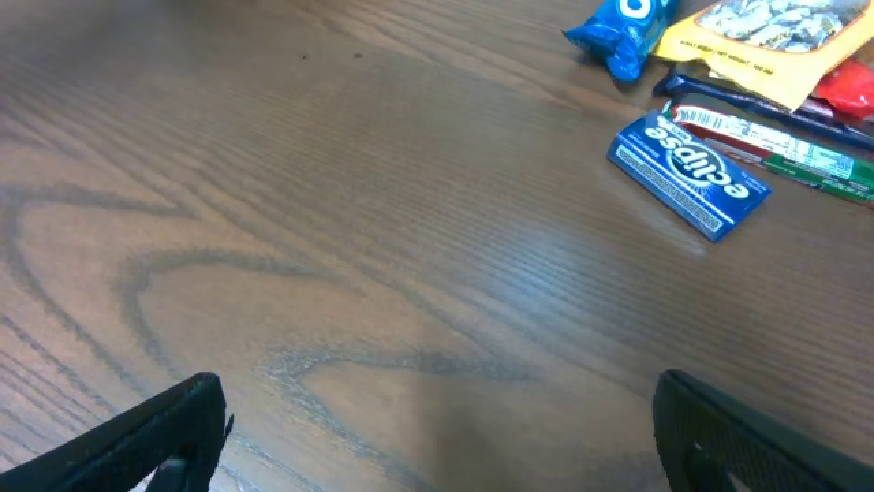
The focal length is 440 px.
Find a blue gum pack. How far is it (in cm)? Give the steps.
Pixel: (702, 185)
Opposite edges: (629, 126), (744, 217)
Span in the image = √((744 - 629)² + (217 - 126)²) = 147 px
Physical span ≈ 7.5 cm
Distance from the camera = focal length · physical span / span in the image = 440 · 7.5 / 147 = 22.4 cm
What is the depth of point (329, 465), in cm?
17.3
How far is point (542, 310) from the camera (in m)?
0.211
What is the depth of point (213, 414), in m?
0.092
